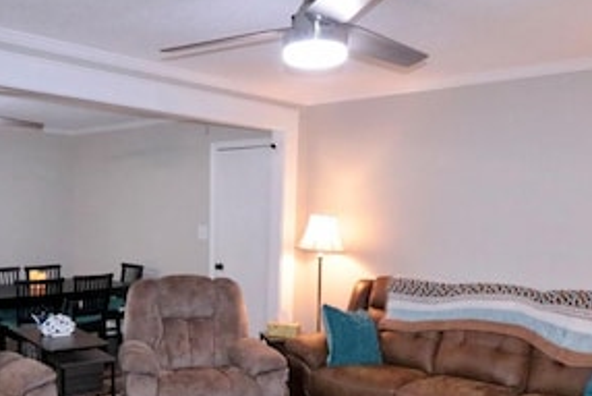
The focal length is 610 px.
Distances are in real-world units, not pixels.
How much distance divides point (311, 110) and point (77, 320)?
2.82 meters

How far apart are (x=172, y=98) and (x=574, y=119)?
8.61 feet

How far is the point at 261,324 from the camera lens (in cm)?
564

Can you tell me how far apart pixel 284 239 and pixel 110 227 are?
263 cm

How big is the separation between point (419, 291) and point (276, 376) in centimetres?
127

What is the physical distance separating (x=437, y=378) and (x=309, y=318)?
70.3 inches

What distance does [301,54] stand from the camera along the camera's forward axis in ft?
8.15

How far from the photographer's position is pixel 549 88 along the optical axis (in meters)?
4.35

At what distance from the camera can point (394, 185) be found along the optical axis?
16.3 feet

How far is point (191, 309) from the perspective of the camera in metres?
4.10

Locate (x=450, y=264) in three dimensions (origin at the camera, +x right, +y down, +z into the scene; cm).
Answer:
(111, 51, 467)

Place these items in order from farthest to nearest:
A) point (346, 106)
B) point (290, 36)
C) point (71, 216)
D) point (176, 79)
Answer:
1. point (71, 216)
2. point (346, 106)
3. point (176, 79)
4. point (290, 36)

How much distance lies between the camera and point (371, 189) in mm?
5075

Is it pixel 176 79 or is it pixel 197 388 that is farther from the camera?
pixel 176 79

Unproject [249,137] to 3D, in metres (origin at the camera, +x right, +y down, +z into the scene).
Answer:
(-0.46, -0.53, 5.76)

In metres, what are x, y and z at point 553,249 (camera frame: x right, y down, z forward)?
(1.66, 0.37, 4.28)

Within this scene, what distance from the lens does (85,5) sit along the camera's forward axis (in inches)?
115

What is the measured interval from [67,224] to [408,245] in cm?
454

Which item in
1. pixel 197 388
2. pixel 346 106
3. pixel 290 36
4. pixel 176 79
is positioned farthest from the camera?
pixel 346 106

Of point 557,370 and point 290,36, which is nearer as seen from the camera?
point 290,36

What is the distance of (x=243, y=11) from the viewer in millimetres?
3092

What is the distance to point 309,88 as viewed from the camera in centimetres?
484

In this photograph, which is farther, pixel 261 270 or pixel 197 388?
pixel 261 270
